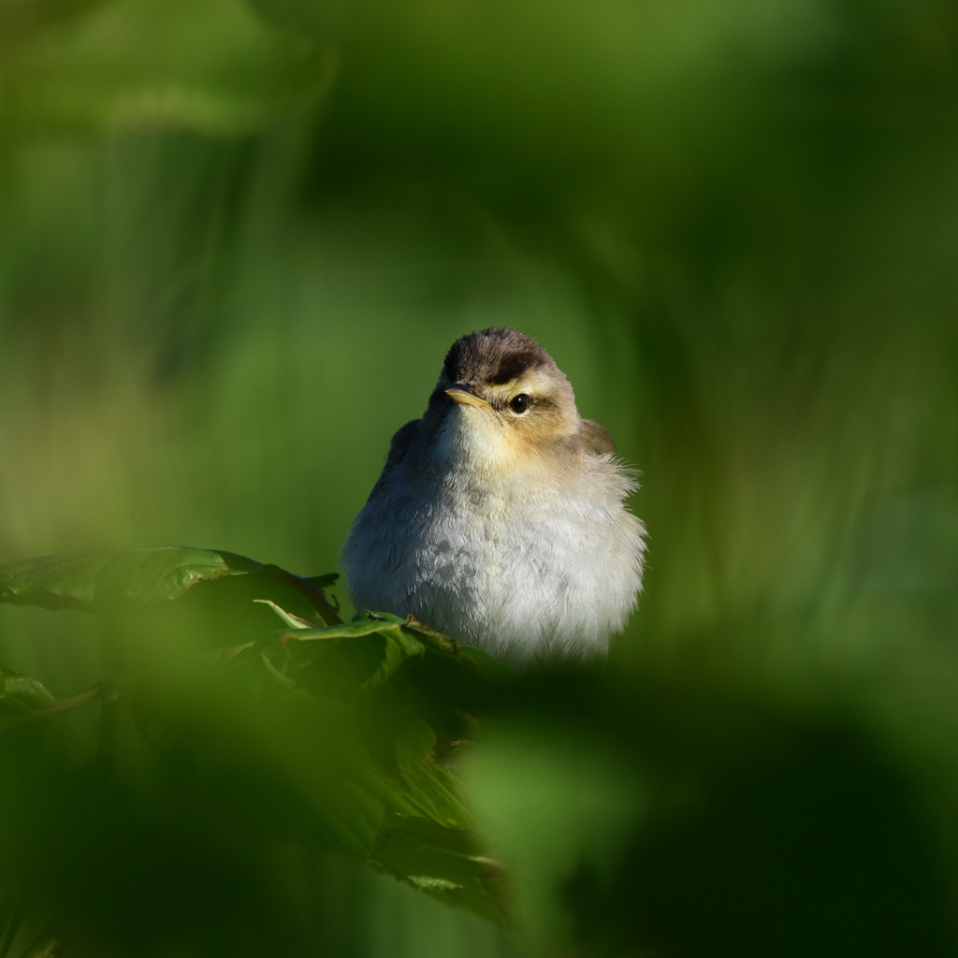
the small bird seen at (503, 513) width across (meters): 0.038
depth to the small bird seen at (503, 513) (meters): 0.193
